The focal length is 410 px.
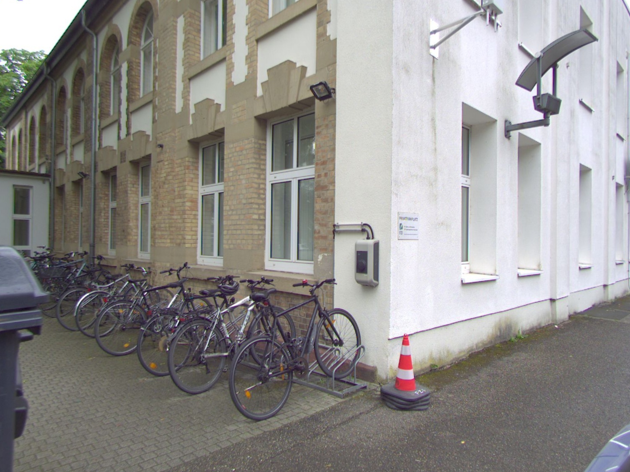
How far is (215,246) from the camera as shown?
749 cm

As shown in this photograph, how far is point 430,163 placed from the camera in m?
4.97

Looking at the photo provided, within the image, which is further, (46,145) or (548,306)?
(46,145)

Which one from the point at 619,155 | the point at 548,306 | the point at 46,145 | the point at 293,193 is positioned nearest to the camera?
the point at 293,193

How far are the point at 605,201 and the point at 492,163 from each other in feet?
22.4

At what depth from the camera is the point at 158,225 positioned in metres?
8.34

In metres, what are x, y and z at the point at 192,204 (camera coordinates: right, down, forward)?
(-2.36, -0.59, 7.83)

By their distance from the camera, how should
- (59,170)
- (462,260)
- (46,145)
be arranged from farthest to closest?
(46,145)
(59,170)
(462,260)

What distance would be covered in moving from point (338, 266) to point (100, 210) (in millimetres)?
8964

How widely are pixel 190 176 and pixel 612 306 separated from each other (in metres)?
10.3

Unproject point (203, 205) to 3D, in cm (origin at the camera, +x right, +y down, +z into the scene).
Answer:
(-216, -56, 784)

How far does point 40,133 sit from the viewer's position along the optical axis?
55.1 ft

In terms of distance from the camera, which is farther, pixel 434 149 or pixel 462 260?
pixel 462 260

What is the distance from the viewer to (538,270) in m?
7.44

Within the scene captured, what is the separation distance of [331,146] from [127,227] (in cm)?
661

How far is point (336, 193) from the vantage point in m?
4.96

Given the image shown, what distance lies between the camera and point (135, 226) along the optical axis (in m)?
9.90

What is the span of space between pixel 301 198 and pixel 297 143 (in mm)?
1156

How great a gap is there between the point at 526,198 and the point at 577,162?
239cm

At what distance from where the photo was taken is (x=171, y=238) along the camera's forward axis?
26.4ft

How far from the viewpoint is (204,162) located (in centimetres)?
803

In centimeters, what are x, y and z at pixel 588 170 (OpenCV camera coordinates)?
(666, -154, 1058)

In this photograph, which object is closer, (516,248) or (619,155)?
(516,248)
